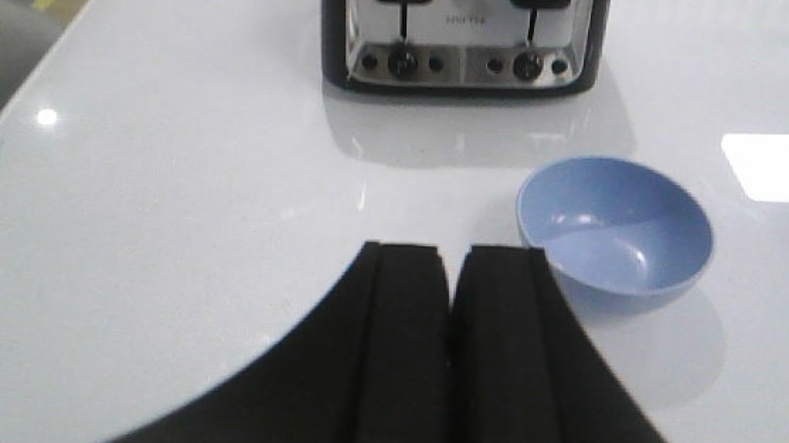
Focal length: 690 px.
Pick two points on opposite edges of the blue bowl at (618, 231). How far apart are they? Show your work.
True size ≈ 13.3 cm
Opposite edges: (519, 197), (710, 254)
Size in pixels = √((710 − 519)² + (254 − 197)²) = 199 px
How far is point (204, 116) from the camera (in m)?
0.63
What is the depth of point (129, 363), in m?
0.43
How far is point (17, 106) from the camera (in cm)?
62.6
